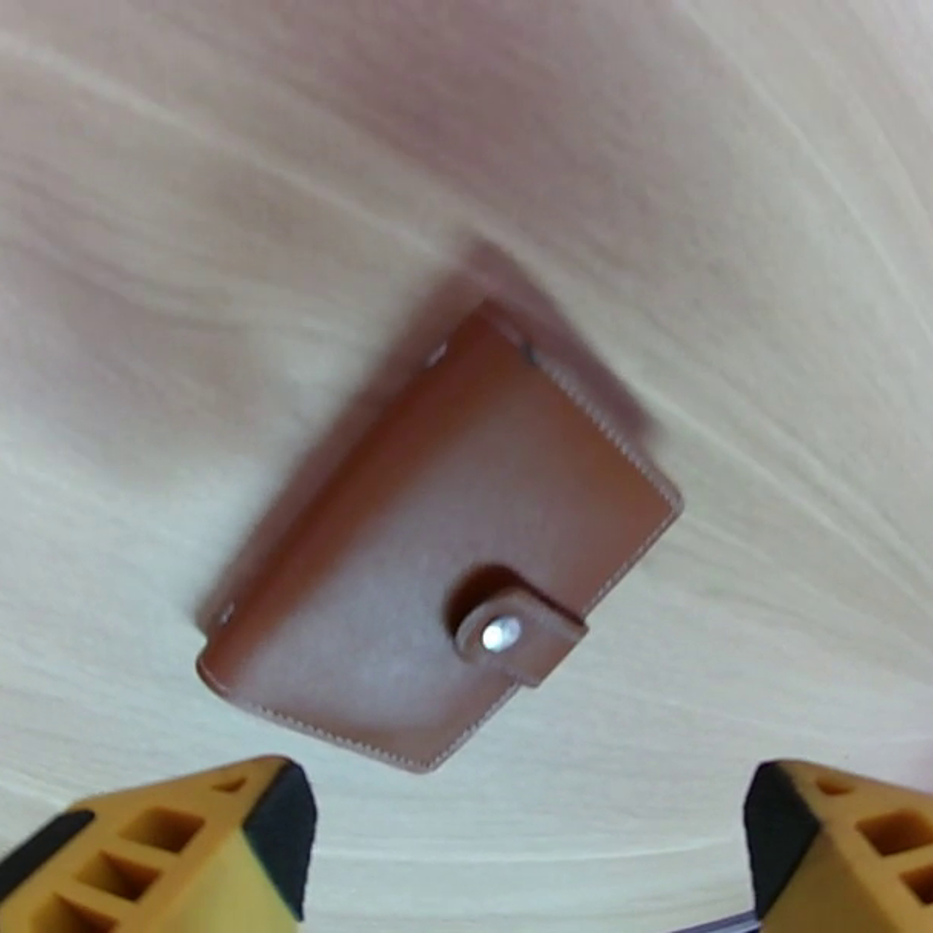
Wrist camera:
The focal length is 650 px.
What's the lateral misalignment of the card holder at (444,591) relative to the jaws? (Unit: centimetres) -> 1.9 cm left to line up with the card holder at (444,591).
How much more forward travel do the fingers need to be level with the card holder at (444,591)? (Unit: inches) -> Approx. 2.2 in.
